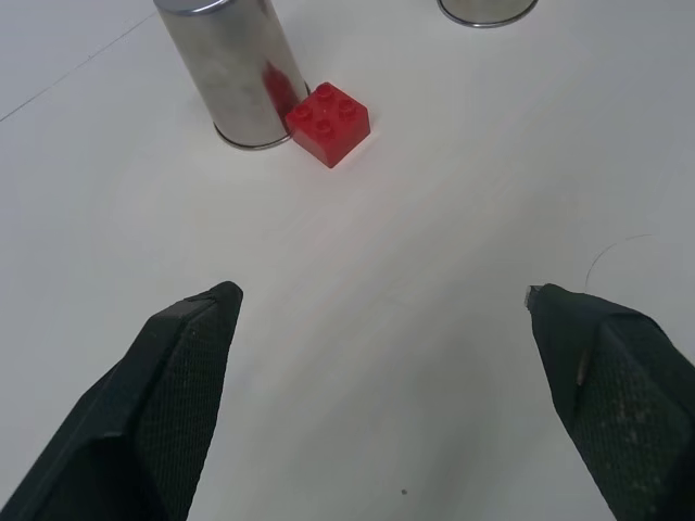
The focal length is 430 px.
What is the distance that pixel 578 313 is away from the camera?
0.257 feet

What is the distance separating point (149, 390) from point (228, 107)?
0.19 metres

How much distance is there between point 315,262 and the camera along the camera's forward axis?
210 mm

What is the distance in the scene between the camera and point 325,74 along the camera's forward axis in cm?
25.3

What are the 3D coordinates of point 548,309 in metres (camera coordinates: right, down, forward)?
(0.042, 0.010, 0.089)

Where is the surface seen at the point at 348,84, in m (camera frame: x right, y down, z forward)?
(0.000, -0.104, 0.248)

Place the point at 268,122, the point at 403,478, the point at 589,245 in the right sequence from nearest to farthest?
the point at 403,478 → the point at 589,245 → the point at 268,122

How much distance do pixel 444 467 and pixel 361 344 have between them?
0.06 meters

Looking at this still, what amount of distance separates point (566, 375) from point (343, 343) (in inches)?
4.67

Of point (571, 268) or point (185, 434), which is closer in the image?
point (185, 434)

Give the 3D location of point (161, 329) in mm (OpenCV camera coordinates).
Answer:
(-32, 11, 72)

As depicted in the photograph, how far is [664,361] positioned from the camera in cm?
6.3

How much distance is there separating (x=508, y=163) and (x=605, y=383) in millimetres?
163

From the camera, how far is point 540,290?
3.79 inches

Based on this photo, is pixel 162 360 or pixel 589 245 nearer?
pixel 162 360

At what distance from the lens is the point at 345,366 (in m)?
0.19

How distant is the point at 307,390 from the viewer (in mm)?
181

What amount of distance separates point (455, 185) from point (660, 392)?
0.16m

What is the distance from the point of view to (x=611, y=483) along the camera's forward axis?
0.07m

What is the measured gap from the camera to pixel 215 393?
0.276 feet

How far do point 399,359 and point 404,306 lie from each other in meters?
0.02

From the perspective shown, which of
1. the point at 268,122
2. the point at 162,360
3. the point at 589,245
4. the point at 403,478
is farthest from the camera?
the point at 268,122

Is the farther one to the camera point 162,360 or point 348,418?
point 348,418
